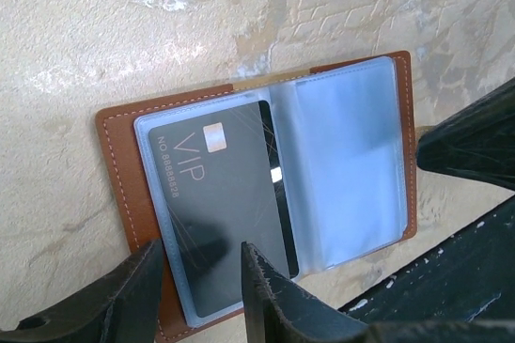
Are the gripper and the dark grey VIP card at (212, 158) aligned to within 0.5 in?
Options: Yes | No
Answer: No
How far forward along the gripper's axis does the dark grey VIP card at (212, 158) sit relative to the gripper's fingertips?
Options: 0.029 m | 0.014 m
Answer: 0.029 m
